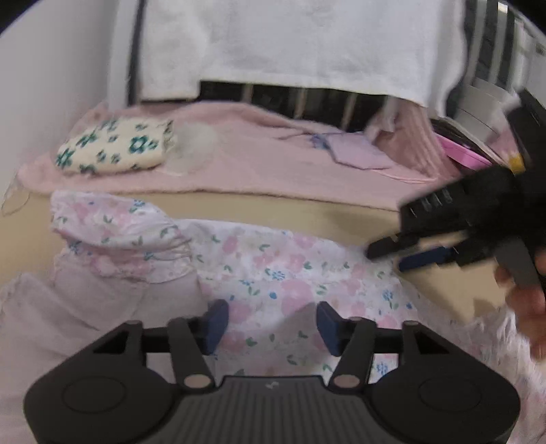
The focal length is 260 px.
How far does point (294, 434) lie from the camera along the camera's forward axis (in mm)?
42

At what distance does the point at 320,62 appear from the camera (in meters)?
0.422

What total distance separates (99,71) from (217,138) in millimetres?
468

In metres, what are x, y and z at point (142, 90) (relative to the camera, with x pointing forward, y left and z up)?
(0.393, 0.264, 0.320)

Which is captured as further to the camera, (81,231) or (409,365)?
(81,231)

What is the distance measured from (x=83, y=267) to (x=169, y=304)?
8.7 centimetres

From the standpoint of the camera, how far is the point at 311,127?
52.4cm

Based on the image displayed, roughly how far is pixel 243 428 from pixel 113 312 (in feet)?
0.482

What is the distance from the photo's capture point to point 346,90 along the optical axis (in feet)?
1.450

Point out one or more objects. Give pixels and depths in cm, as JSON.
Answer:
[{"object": "bunched sleeve", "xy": [115, 232], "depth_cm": 15.1}, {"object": "floral garment", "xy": [273, 273], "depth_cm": 18.5}]

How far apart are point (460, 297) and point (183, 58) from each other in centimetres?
58.5

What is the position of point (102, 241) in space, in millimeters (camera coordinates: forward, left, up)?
(147, 118, 5)

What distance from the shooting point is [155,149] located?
26.7 cm

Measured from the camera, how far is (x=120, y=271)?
16.4 cm

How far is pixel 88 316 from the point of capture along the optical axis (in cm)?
13.8

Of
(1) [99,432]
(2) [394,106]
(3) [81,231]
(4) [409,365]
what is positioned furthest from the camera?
(2) [394,106]

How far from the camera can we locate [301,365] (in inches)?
5.45

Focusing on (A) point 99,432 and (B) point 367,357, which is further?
(B) point 367,357
